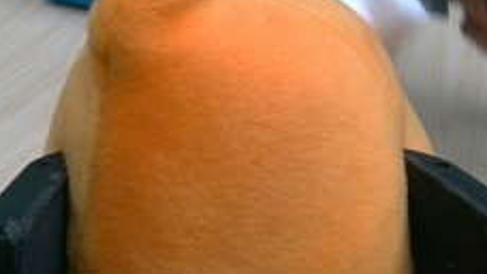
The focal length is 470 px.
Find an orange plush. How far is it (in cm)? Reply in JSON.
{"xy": [233, 191], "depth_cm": 7.4}
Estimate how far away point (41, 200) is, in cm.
7.4
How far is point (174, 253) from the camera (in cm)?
7.4
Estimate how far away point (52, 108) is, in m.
0.24
